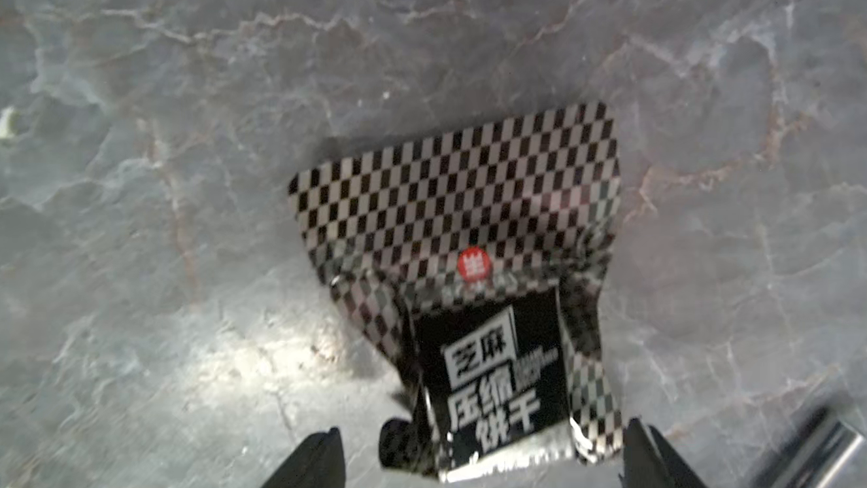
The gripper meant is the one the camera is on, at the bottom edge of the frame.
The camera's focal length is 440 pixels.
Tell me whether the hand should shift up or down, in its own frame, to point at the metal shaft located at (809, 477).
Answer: Go down.
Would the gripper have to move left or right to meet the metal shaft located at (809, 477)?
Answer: That's right.
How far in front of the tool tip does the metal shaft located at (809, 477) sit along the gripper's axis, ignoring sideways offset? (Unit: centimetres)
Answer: 1.7 cm in the pointing direction.
